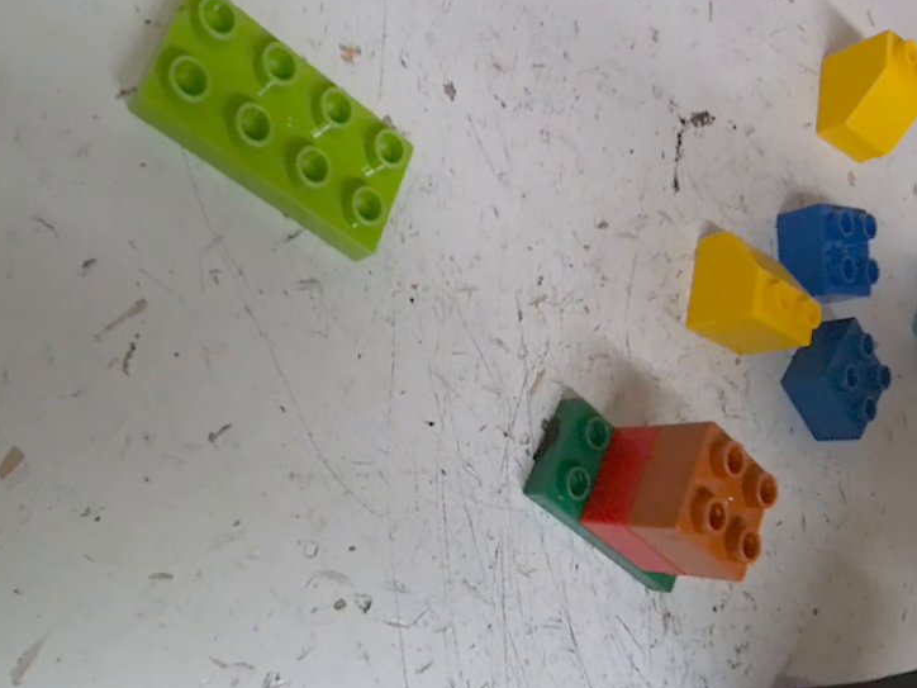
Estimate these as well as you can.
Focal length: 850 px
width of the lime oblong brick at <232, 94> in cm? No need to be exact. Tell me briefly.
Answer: I'd say 3 centimetres.
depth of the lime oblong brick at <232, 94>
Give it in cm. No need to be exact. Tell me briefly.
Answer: I'd estimate 19 centimetres.
